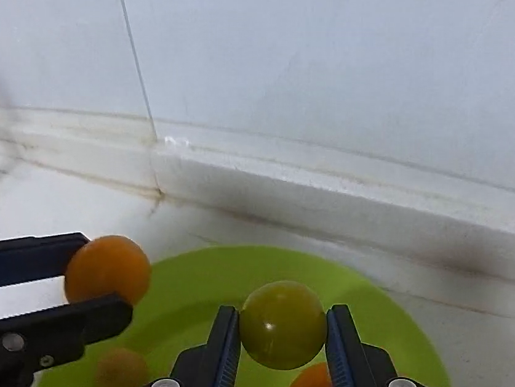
**what depth is the green-yellow round fruit at (282,320) at
Round it.**
11 cm

**The green-yellow round fruit at (282,320) — how wide is it in reality? Round it.**
3 cm

